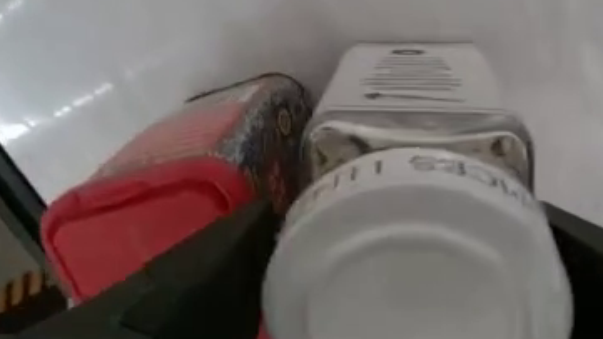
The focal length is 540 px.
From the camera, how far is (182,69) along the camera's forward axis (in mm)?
184

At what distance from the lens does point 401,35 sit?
0.542ft

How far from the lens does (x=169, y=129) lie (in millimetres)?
139

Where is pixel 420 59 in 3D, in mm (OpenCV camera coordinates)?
(32, -29, 140)

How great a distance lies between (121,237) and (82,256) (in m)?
0.010

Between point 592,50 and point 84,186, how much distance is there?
144 mm

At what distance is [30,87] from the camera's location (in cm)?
19.9

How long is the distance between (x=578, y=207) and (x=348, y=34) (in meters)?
0.097

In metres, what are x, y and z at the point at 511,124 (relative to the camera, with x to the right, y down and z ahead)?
(0.036, -0.008, 0.089)

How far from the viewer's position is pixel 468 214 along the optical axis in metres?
0.072

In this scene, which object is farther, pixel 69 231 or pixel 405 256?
pixel 69 231

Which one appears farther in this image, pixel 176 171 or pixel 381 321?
pixel 176 171

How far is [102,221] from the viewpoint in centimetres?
11.4

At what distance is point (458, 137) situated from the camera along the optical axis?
0.088 meters

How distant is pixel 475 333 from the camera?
78 mm

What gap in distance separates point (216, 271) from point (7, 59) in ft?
0.515

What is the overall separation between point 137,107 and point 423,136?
0.132 meters

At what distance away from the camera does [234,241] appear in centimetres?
8.8

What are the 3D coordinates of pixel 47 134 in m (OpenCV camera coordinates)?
(-0.092, -0.013, 0.206)

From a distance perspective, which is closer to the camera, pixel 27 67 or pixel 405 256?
pixel 405 256

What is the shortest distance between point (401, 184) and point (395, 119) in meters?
0.022

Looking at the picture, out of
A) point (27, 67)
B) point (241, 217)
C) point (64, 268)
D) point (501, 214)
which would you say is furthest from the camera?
point (27, 67)

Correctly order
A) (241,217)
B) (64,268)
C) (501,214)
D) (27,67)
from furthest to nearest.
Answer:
(27,67), (64,268), (241,217), (501,214)
